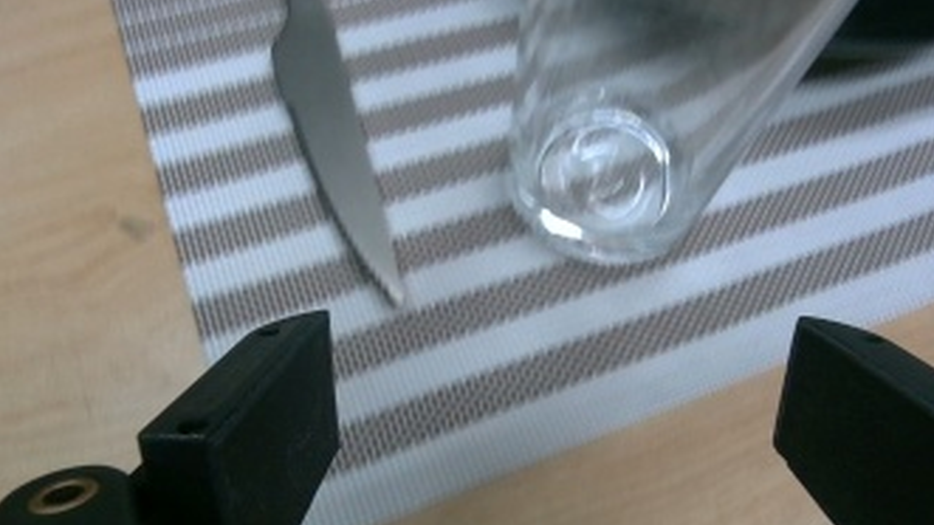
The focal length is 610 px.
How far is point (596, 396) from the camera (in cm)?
16.0
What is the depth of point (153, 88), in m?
0.184
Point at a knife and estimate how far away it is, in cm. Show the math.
Pixel: (334, 151)
Endpoints: (306, 160), (366, 143)
Apparent span = sqrt((366 - 306)**2 + (160 - 143)**2) = 62 px
Real span ~ 1.8 cm
Distance from the camera = focal length * real span / apparent span = 610 * 1.8 / 62 = 17.7 cm
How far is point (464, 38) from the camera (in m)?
0.199
